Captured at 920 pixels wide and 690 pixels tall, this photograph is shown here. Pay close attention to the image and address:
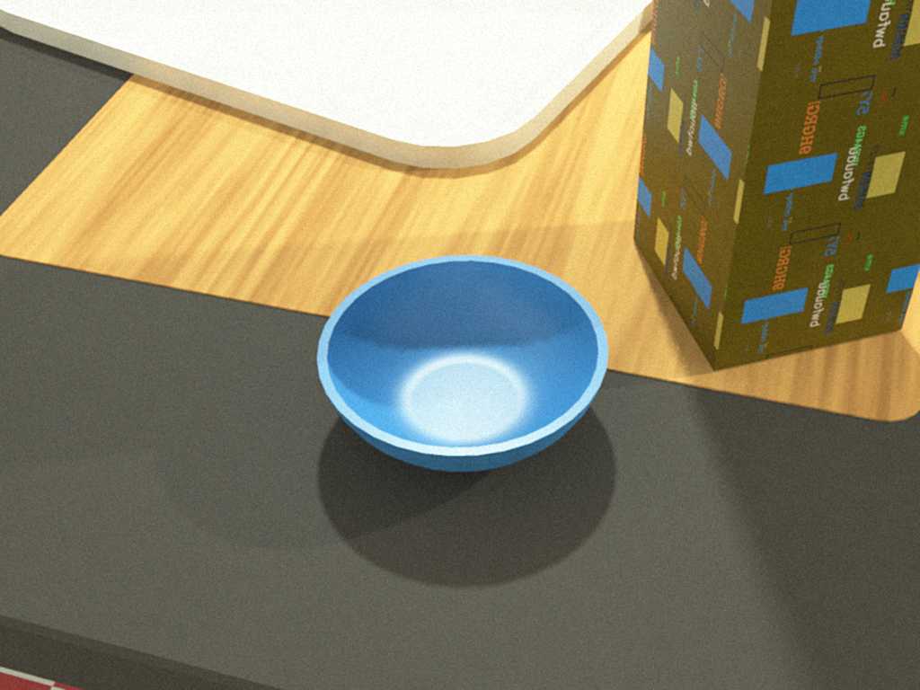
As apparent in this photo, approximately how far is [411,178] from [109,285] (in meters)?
0.125

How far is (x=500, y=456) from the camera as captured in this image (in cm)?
35.0

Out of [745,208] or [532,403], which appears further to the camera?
[532,403]

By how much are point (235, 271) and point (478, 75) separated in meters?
0.158

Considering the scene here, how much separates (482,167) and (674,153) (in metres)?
0.113

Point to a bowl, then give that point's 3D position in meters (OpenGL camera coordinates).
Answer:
(463, 361), at (0.001, -0.006, -0.408)

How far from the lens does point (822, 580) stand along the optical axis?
346 mm

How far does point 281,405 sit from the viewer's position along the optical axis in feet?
1.319

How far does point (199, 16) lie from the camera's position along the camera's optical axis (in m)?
0.588

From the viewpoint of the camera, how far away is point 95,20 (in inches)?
23.17

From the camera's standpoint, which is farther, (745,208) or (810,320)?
(810,320)

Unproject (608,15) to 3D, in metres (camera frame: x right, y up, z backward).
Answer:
(0.070, 0.155, -0.577)

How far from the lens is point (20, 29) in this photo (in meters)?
0.584

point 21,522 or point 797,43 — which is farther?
point 21,522

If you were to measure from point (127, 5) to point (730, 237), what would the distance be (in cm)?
36.0

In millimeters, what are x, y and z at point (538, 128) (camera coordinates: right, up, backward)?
(33, 90, -509)

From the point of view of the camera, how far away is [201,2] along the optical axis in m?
0.599

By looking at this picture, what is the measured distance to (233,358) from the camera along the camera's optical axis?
1.375 ft
